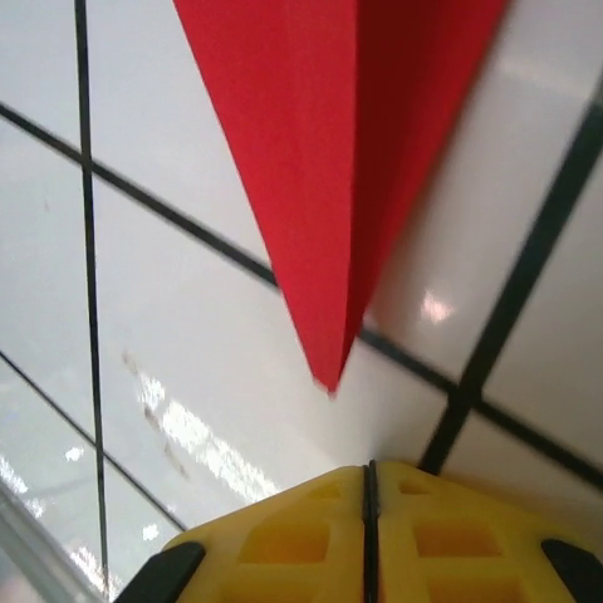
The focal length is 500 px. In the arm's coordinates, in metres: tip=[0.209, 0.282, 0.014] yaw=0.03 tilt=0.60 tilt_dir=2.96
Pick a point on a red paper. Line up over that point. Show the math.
Red paper: at (337, 94)
Where the gripper would land: (380, 479)
Error right in the image ≈ 0.005 m, ignoring height (the point only appears left of the landing spot because of the viewpoint)
Error up in the image ≈ 0.067 m
Image right, in the arm's axes = (cos(yaw), sin(yaw)) = (cos(0.03), sin(0.03)) = (1.000, 0.030)
Image up, in the arm's axes = (-sin(yaw), cos(yaw)) = (-0.030, 1.000)
Move = error right × image right + error up × image up = 0.005 × (1.000, 0.030) + 0.067 × (-0.030, 1.000) = (0.003, 0.067) m
New position = tip + move = (0.209, 0.282) + (0.003, 0.067) = (0.212, 0.349) m
Length of the move = √(0.003² + 0.067²) = 0.067 m
Lined up already (within 0.02 m)? 0.067 ≥ 0.02, so no
